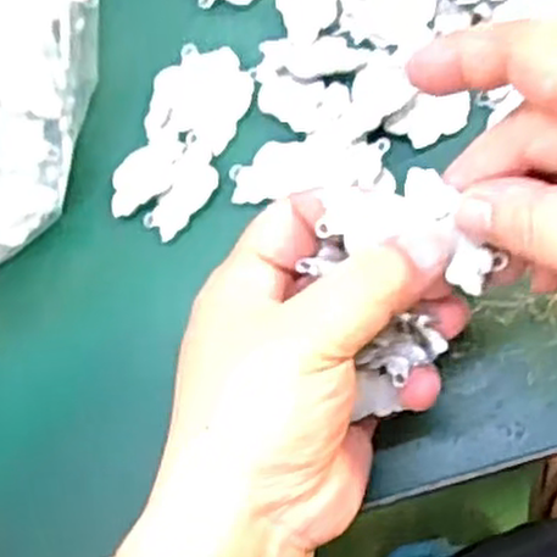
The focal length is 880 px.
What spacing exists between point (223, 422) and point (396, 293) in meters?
0.061

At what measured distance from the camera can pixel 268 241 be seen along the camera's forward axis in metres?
0.281

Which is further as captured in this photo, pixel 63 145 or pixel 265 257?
pixel 63 145

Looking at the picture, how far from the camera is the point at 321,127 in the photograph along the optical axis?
1.151 feet

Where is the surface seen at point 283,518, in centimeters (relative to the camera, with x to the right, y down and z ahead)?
(0.1, 6.9, 24.7)

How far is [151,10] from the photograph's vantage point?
386 mm

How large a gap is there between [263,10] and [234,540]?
22.1cm

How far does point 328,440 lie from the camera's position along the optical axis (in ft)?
0.800

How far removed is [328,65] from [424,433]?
14.6 centimetres

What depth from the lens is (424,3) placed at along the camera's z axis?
346 mm

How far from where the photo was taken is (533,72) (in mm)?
227

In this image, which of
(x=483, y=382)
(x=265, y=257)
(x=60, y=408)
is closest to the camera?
(x=265, y=257)

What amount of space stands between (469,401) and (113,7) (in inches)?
8.56

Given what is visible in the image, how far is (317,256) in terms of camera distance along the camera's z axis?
28.3cm

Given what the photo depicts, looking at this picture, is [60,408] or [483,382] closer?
[483,382]

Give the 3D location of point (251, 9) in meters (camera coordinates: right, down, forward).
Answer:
(-0.009, -0.104, 0.375)

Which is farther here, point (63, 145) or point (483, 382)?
point (63, 145)

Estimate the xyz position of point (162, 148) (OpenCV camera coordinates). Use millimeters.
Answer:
(-44, -49, 367)

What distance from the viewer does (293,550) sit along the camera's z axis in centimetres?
25.1

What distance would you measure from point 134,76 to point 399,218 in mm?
159

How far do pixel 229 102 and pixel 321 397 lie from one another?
162 mm

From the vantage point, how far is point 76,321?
0.362 m

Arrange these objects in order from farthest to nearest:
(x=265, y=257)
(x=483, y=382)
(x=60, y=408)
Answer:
(x=60, y=408), (x=483, y=382), (x=265, y=257)
